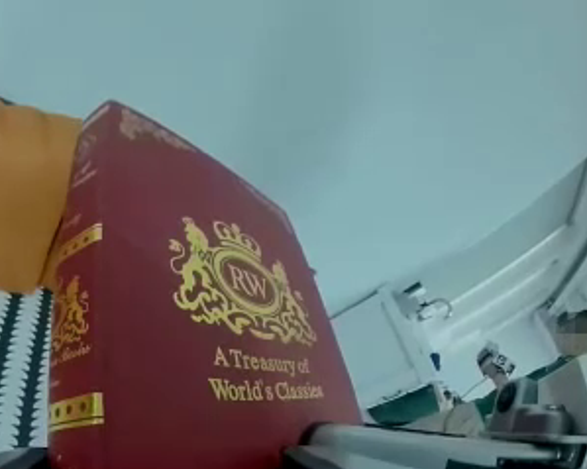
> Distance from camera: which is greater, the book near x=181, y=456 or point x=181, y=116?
point x=181, y=116
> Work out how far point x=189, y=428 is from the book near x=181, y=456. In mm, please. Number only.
9
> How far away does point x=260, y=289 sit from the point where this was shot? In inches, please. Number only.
5.3
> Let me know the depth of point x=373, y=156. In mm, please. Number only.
910
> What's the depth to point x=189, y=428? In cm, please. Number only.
7.2
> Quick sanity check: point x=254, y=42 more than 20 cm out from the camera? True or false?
True
